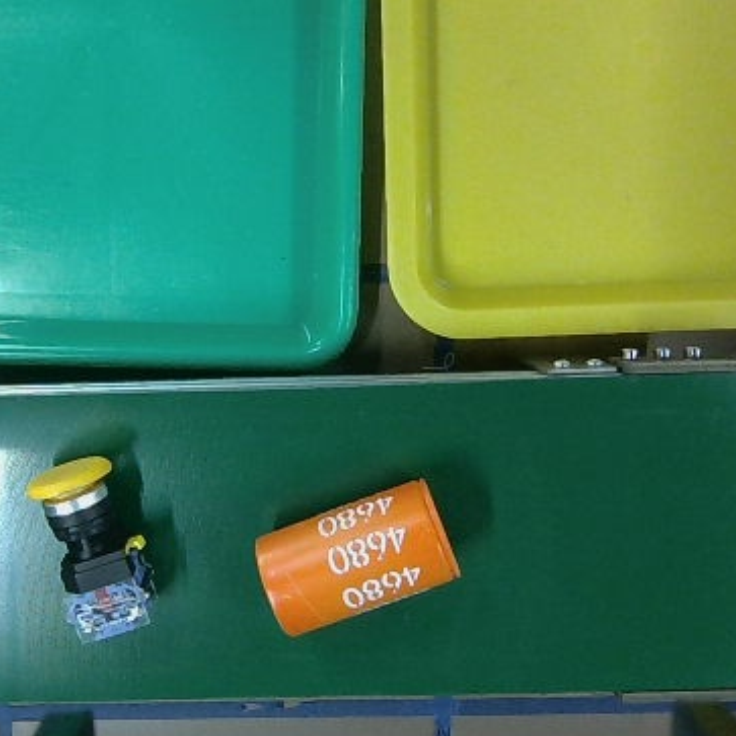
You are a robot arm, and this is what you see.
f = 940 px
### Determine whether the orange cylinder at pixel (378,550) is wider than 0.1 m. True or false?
False.

